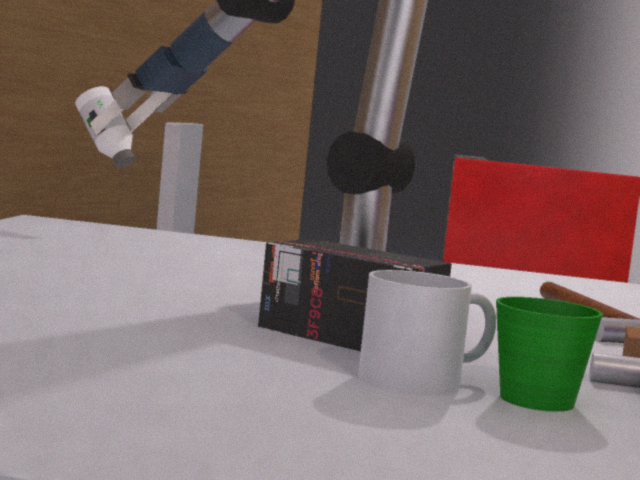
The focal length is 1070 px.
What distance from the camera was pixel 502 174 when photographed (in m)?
2.49

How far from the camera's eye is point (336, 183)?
4.116ft

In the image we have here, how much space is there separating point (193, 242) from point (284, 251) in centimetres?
64.6

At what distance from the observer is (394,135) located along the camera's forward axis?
1245 millimetres

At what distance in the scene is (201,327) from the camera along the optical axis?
1.05 m

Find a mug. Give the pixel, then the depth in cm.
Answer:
[419, 332], 86.7 cm

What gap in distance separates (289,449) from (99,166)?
435.6 centimetres

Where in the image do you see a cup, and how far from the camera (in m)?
(543, 350), 0.850 m

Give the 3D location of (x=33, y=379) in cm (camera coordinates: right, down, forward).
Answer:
(-21.5, 10.4, 80.3)

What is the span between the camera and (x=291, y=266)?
1.05 metres

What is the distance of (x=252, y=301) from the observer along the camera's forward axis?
1.22m

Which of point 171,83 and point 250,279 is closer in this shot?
point 250,279

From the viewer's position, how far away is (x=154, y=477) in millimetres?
622

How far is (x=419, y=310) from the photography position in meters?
0.86

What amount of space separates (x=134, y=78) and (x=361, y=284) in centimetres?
60.1

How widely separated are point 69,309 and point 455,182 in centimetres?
155.1

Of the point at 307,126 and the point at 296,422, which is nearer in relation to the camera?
the point at 296,422

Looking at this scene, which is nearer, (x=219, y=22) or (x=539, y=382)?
(x=539, y=382)

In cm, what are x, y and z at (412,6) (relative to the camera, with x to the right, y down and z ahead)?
(10.5, -26.4, 121.2)
